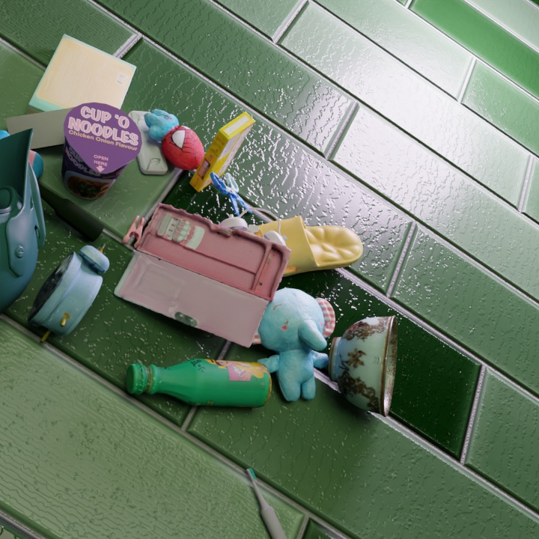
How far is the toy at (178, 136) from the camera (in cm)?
121.1
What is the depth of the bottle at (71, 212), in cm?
106.1
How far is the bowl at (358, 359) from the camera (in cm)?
109.9
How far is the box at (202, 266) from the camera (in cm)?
107.0
